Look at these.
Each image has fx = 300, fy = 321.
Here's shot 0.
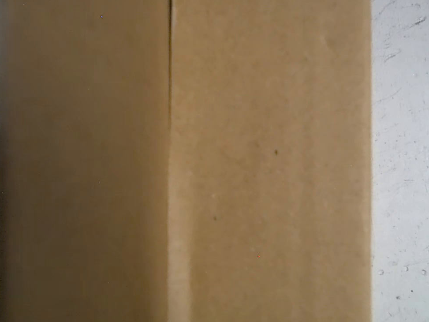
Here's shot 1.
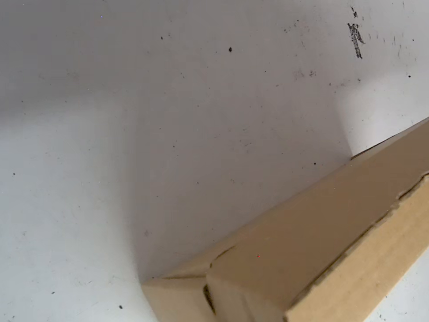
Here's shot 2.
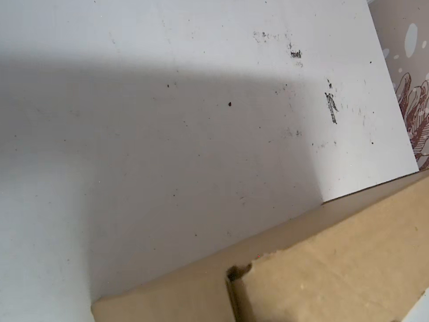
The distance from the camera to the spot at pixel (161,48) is 294 millimeters.
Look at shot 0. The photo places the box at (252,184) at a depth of 67 millimeters.
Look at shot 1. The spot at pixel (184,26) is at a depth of 304 millimeters.
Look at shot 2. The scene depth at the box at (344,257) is 110 millimeters.
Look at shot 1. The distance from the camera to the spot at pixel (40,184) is 238 millimeters.
